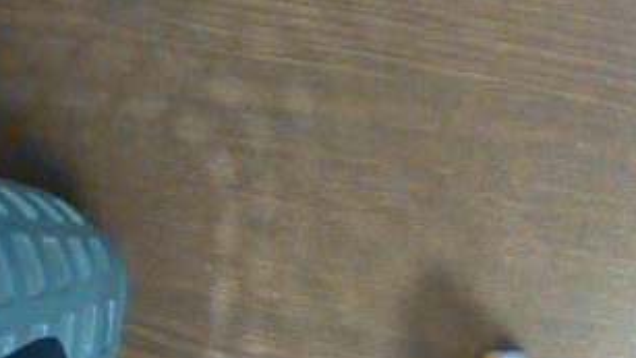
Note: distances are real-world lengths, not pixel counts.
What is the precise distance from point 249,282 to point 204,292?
2.3cm

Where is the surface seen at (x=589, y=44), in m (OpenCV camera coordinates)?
(0.140, -0.070, 0.330)

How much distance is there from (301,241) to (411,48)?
0.372 feet

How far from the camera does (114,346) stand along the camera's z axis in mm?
342

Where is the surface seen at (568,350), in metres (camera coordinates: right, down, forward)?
(0.124, 0.085, 0.325)

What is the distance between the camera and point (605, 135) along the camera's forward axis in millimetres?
327

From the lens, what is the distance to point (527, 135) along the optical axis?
0.333 metres

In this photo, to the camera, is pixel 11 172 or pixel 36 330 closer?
pixel 36 330

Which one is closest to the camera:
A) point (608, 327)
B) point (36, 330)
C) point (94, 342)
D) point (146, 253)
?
point (36, 330)

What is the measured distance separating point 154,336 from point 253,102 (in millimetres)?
127

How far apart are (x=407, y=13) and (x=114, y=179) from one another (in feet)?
0.566

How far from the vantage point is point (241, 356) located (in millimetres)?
348

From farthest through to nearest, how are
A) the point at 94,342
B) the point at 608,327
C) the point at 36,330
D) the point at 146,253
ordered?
the point at 146,253 > the point at 608,327 > the point at 94,342 > the point at 36,330

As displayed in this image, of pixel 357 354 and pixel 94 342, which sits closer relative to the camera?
pixel 94 342

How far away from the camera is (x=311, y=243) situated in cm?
34.6

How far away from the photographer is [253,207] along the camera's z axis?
350 mm

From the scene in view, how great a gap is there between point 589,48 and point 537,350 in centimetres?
15.6

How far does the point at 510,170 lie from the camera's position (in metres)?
0.333

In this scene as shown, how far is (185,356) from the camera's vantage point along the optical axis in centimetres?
35.2

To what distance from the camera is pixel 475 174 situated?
0.335 metres

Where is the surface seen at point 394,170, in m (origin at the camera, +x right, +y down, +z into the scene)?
(0.040, -0.004, 0.341)

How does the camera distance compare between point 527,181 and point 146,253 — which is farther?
point 146,253
